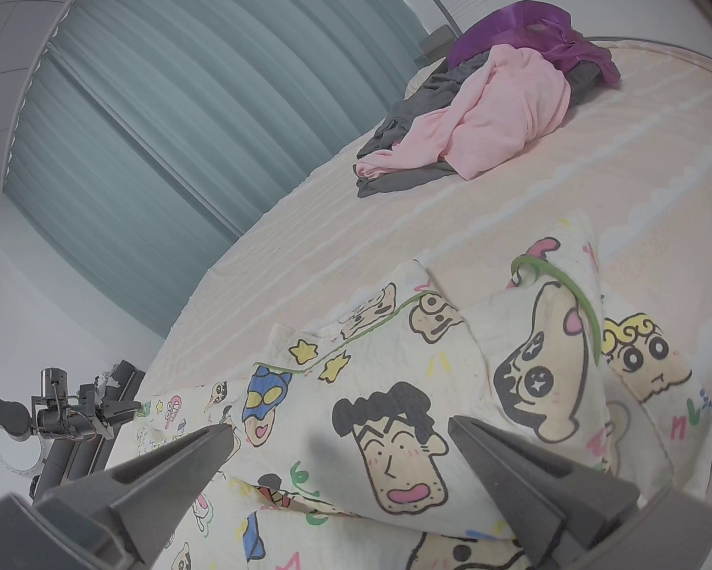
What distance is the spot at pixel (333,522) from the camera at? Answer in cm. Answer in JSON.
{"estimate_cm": 6.6}
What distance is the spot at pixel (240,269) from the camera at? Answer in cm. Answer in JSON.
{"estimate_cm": 64.2}
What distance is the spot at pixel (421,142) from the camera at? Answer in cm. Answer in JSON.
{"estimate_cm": 26.8}
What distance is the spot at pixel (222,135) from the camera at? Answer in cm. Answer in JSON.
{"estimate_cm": 117.1}
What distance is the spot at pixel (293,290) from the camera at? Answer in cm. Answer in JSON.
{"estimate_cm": 29.7}
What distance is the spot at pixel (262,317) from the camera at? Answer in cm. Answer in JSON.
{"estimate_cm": 30.2}
